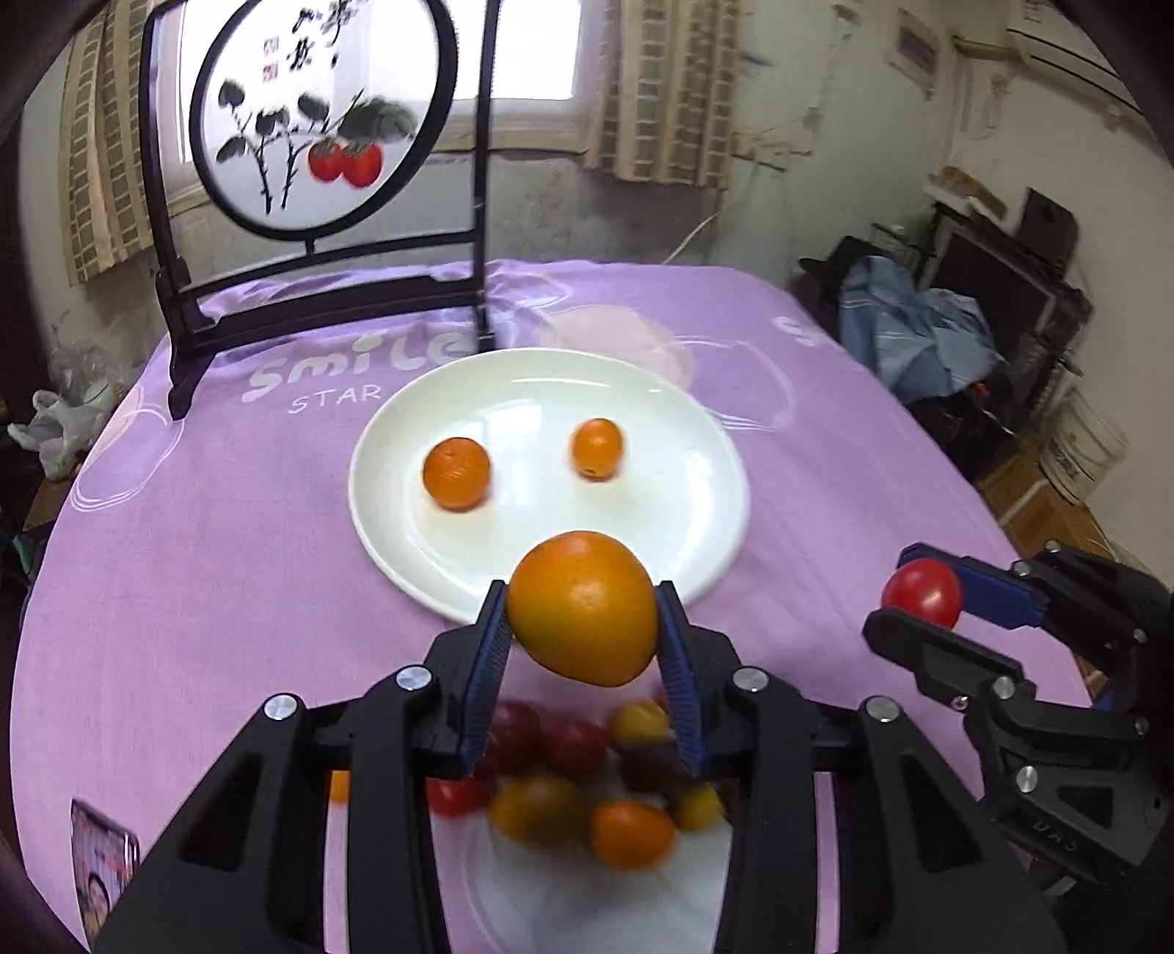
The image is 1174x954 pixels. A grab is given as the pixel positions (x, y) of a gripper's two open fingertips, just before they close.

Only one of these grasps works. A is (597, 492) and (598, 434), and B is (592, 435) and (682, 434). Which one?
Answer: A

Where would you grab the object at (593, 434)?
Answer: [[548, 481], [641, 445]]

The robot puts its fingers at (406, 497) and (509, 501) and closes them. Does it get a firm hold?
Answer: Yes

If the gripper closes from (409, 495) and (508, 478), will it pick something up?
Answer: Yes

